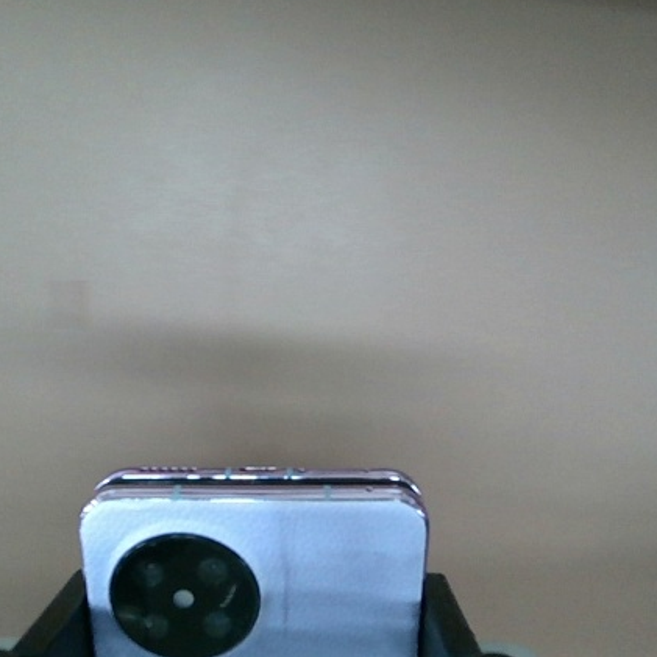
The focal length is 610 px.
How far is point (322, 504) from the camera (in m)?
0.13
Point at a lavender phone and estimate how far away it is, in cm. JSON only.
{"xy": [255, 607], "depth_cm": 13.0}
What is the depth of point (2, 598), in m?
0.39
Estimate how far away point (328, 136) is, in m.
0.36
